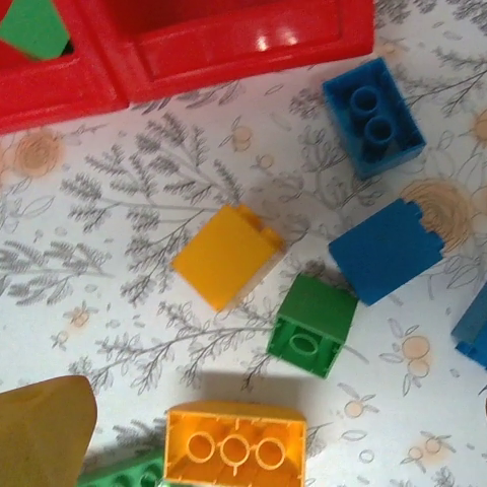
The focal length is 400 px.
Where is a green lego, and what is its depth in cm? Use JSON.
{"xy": [317, 311], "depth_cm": 17.5}
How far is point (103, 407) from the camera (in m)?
0.21
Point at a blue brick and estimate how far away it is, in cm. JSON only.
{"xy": [381, 137], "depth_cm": 19.2}
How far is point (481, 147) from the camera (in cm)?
19.9
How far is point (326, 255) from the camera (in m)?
0.20
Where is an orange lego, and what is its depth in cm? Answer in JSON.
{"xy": [221, 443], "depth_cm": 17.7}
